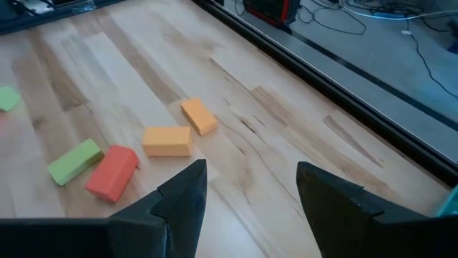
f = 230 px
<question>If a scanner bar swept this photo starting at its right side, which would it pass over later, the orange block seen at (167, 140) or the green block seen at (75, 160)?
[A] the green block
[B] the orange block</question>
<answer>A</answer>
<question>A tool is carried from the orange block seen at (167, 140) straight over to the green block seen at (75, 160). Does it head right or left in the picture?
[A] right
[B] left</question>
<answer>B</answer>
<question>If the robot turned its wrist camera as little as possible so that the red block seen at (113, 172) ended up dead centre, would it turn left or right?
[A] right
[B] left</question>
<answer>B</answer>
